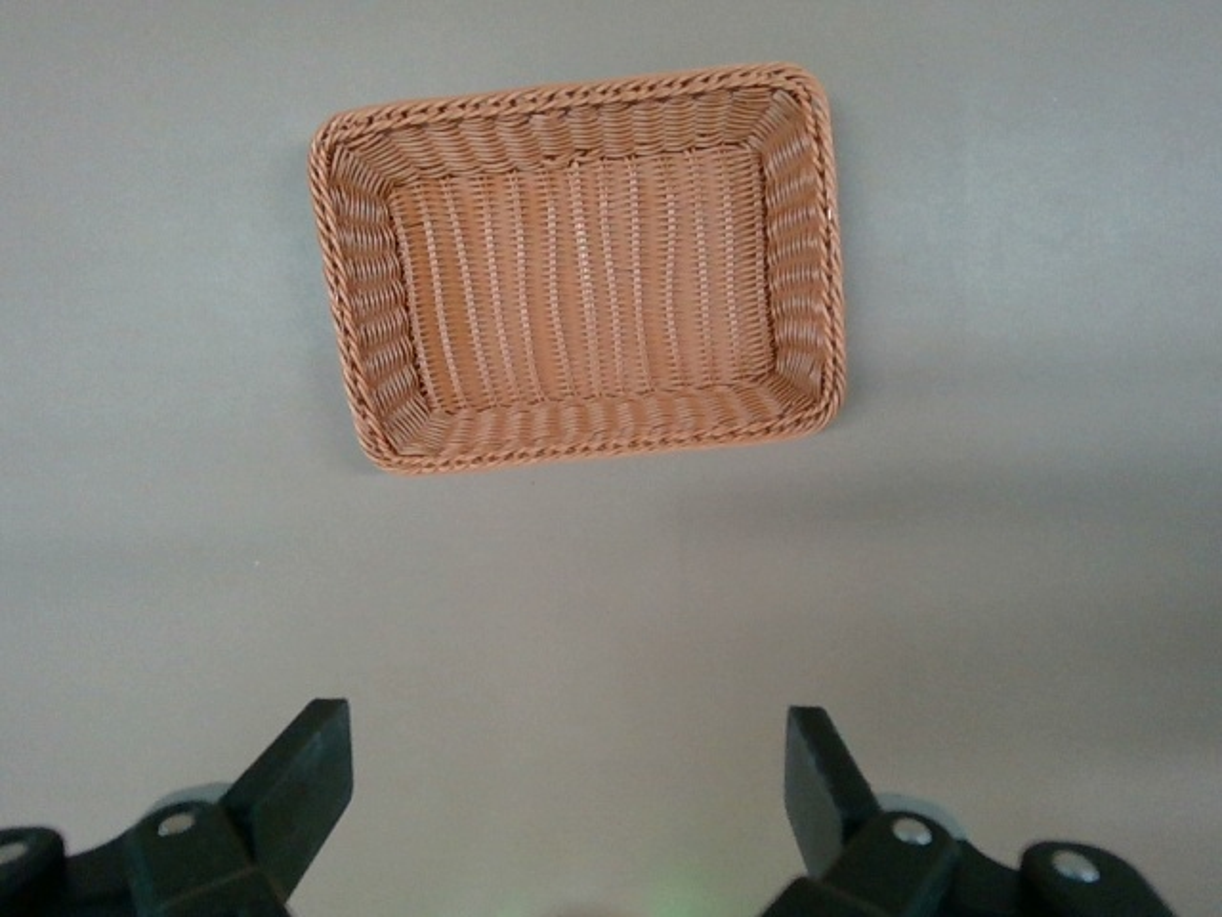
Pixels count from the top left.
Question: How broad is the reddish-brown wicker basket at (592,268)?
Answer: 0.243m.

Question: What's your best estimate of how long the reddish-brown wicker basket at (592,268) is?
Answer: 0.342m.

